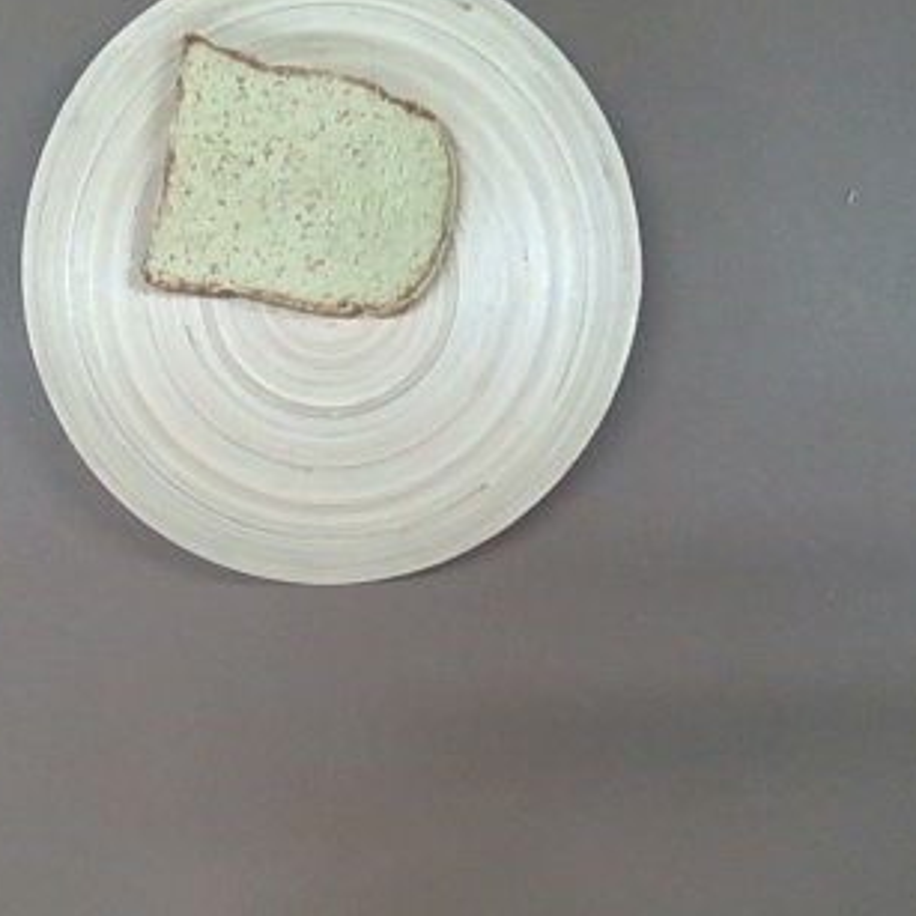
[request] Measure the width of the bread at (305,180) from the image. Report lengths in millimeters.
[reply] 143
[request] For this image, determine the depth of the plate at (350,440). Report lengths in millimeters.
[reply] 599
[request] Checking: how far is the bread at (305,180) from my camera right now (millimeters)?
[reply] 560
